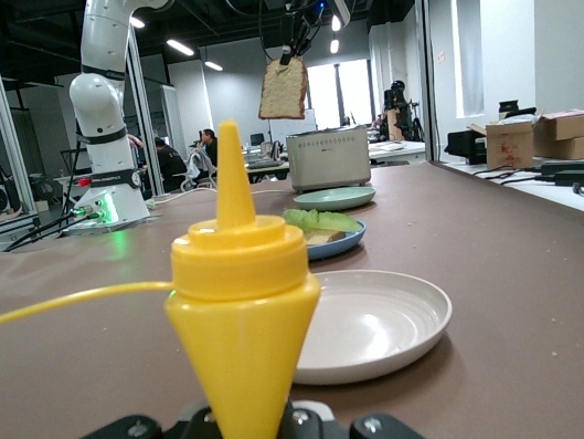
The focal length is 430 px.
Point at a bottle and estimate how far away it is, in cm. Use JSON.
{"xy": [240, 305], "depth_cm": 10.3}
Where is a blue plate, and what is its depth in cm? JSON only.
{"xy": [333, 248], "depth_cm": 60.4}
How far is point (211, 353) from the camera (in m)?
0.11
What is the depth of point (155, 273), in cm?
65.3
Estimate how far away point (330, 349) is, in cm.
34.7
